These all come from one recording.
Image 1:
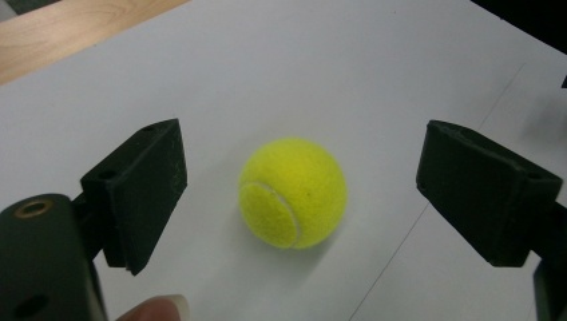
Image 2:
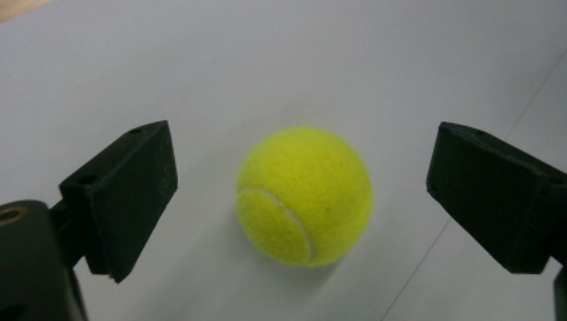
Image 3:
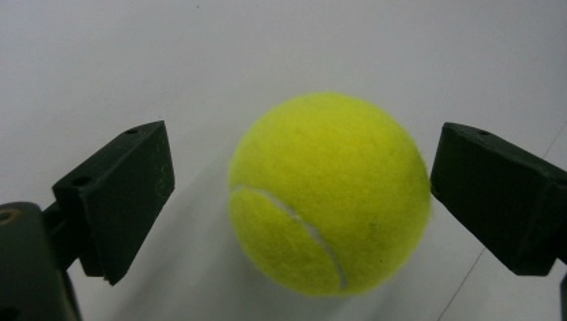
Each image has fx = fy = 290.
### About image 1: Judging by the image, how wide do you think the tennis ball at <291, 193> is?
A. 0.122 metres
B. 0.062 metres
B

